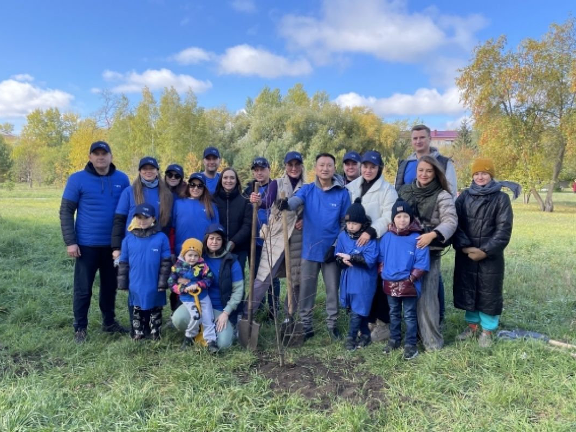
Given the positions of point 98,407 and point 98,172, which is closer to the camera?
point 98,407

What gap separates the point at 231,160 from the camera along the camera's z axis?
120 ft

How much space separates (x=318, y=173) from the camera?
14.7 feet

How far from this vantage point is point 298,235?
4.76 meters

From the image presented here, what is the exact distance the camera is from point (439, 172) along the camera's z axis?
410 centimetres

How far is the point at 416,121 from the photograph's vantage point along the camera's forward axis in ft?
145

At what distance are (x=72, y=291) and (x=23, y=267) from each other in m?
1.99

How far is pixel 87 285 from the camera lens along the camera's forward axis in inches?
180

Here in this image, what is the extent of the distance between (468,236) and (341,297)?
4.80 feet

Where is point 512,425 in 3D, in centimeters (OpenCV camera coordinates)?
(157, 147, 286)

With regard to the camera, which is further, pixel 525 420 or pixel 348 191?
pixel 348 191

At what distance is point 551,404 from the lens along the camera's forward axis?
315 centimetres

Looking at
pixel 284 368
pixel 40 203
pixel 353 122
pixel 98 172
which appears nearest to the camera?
pixel 284 368

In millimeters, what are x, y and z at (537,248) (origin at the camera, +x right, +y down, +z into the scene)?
(6096, 792, 9988)

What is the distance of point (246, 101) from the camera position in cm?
4897

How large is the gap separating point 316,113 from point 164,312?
115 feet

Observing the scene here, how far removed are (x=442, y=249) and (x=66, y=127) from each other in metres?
55.7

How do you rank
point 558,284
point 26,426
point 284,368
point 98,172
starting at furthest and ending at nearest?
point 558,284
point 98,172
point 284,368
point 26,426

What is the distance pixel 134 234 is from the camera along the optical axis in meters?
4.27

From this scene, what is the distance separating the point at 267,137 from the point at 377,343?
111ft

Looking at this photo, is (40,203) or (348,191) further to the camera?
(40,203)

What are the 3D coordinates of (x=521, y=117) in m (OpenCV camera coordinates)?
(13.06, -5.53, 22.94)

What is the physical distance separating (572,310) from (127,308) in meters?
6.01
